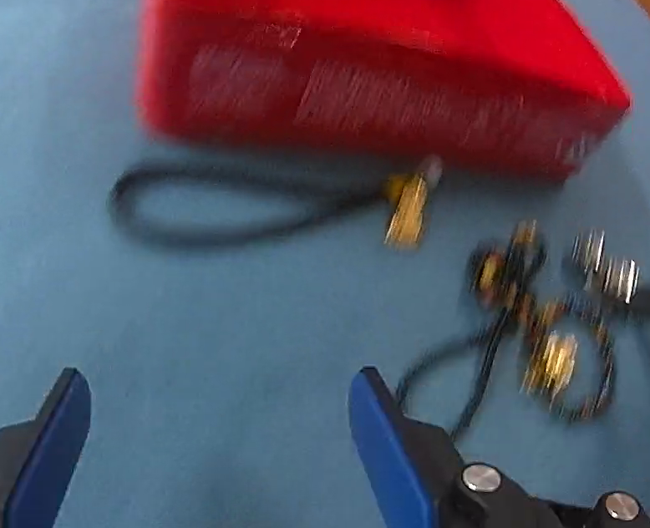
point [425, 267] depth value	21.6 cm
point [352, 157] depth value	23.2 cm
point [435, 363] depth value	19.5 cm
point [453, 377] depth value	19.5 cm
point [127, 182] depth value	18.2 cm
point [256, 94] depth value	18.9 cm
